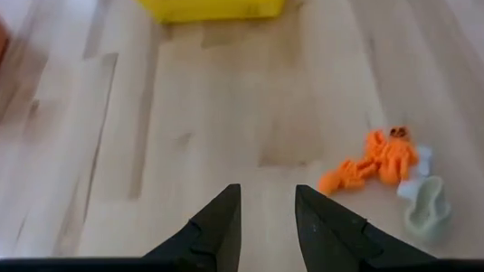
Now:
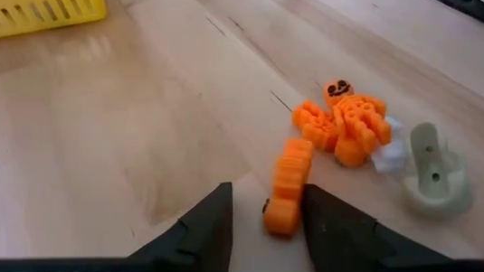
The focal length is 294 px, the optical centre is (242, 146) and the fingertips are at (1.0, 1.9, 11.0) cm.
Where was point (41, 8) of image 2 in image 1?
[242, 5]
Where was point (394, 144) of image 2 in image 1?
[410, 184]
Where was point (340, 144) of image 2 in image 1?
[381, 168]
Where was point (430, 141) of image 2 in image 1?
[429, 193]
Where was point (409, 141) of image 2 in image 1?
[421, 187]
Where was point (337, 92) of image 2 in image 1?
[395, 135]
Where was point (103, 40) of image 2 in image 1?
[274, 33]
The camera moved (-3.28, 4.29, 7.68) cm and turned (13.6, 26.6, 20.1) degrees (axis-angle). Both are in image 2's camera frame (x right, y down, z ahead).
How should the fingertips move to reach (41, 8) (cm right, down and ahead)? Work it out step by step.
Same point in image 1: (242, 5)
Lens distortion: small
Corrected for the turn = (242, 5) rotated by (-13.6, -26.6, -20.1) degrees = (61, 103)
Parallax in y = 103 - 8 = 95 px
Pixels from centre = 103 - 146 = -43 px
Depth = (focal length * move down - pixels from centre * move ahead) / parallax = (294 * 4.29 - (-43) * 7.68) / 95 = (1261.26 - (-330.24)) / 95 = 1591.5 / 95 = 16.8 cm
Right of the camera ≈ -11.7 cm
Down from the camera ≈ -8.0 cm
From the fingertips = (right, down, depth) - fingertips = (-11.7, -8.0, 16.8) - (1.0, 1.9, 11.0) = (-12.7, -9.9, 5.8) cm
Between the fingers? no
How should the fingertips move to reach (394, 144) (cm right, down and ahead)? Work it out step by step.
Same point in image 1: (410, 184)
Lens distortion: small
Corrected for the turn = (410, 184) rotated by (-13.6, -26.6, -20.1) degrees = (277, 215)
Parallax in x = 277 - 394 = -117 px
Pixels from centre = 277 - 242 = 35 px
Depth = (focal length * move right - pixels from centre * move ahead) / parallax = (294 * (-3.28) - 35 * 7.68) / (-117) = (-964.32 - 268.8) / (-117) = -1233.12 / (-117) = 10.5 cm
Right of the camera = (x - centre x) * depth / focal length = (394 - 242) * 10.5 / 294 = 5.4 cm
Down from the camera = (y - centre y) * depth / focal length = (144 - 146) * 10.5 / 294 = -0.1 cm
From the fingertips = (right, down, depth) - fingertips = (5.4, -0.1, 10.5) - (1.0, 1.9, 11.0) = (4.4, -2.0, -0.5) cm
Between the fingers? no
